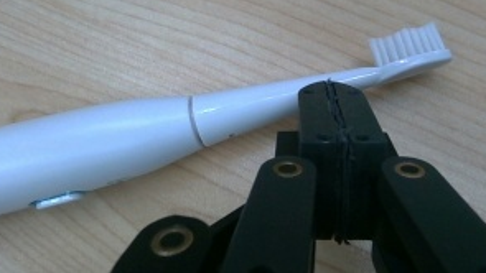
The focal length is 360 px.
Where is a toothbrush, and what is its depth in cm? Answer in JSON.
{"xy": [30, 163], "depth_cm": 9.8}
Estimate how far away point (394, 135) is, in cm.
11.7
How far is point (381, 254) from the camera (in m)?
0.072
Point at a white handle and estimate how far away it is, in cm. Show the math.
Position in the image: (71, 152)
Opposite edges: (58, 113), (78, 195)
Size in pixels = √((78 − 58)² + (195 − 113)²) = 84 px
Physical size ≈ 2.5 cm
Depth = focal length × physical size / size in pixels = 360 × 2.5 / 84 = 10.7 cm
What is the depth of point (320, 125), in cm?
8.0
